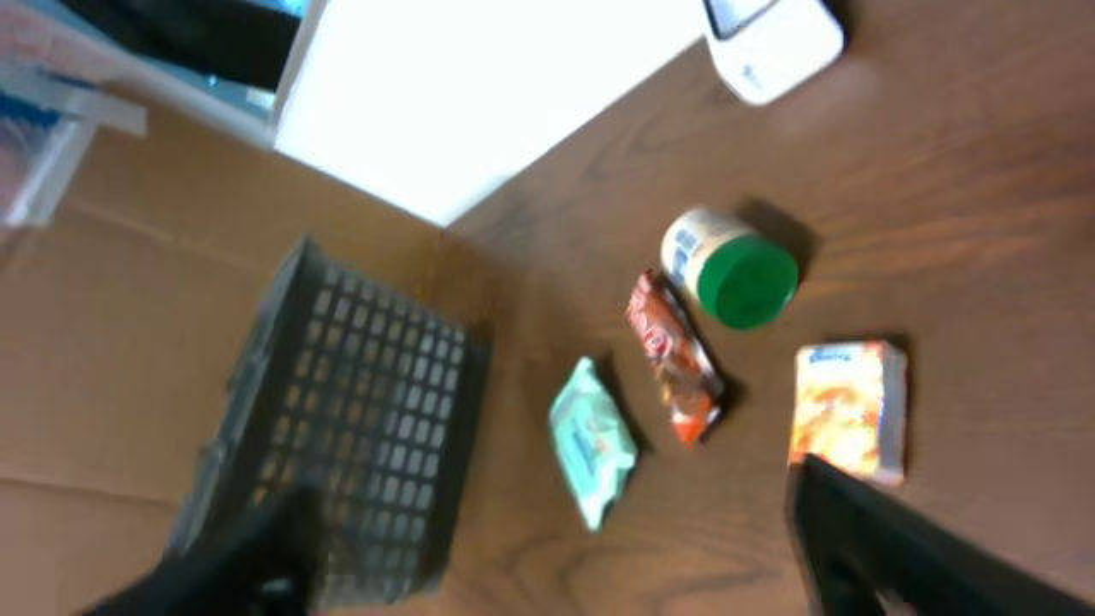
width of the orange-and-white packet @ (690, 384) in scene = 0.041 metres.
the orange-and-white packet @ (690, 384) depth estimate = 0.410 metres.
